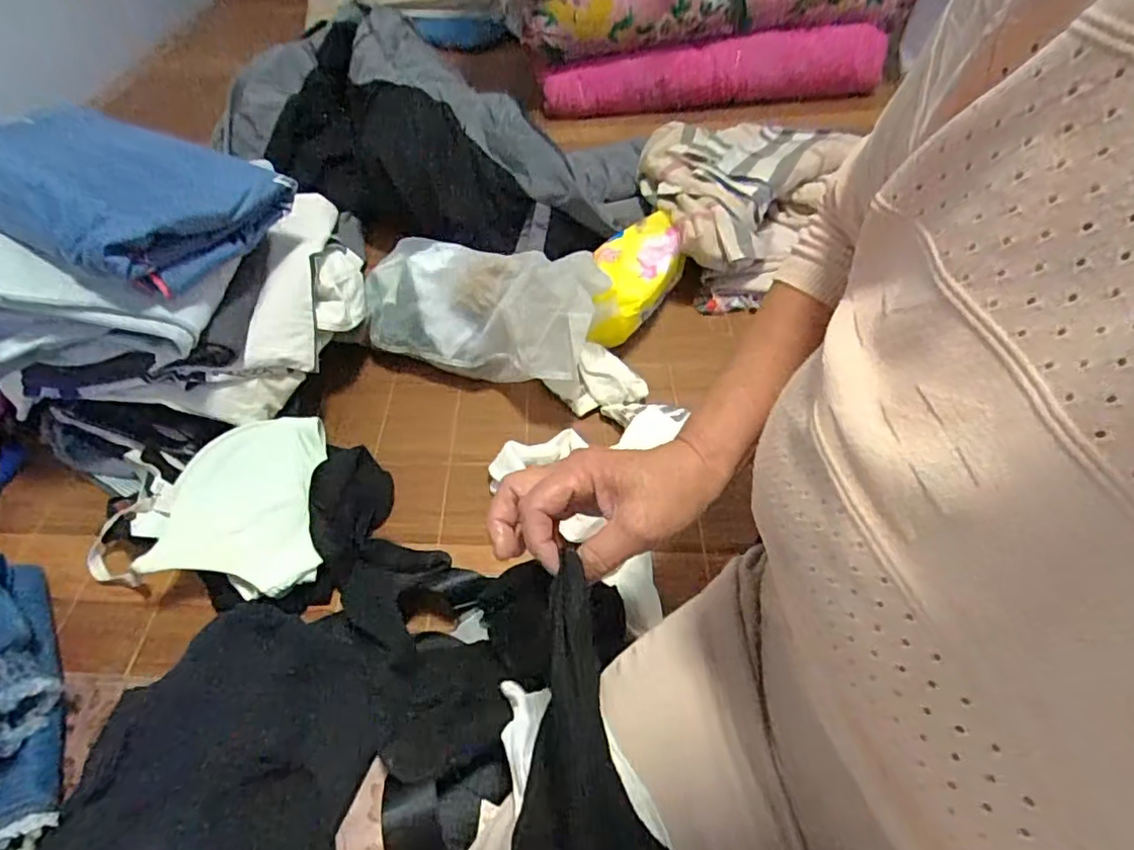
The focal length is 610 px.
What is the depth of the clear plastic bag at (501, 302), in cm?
66.9
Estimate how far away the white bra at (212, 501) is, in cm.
55.1
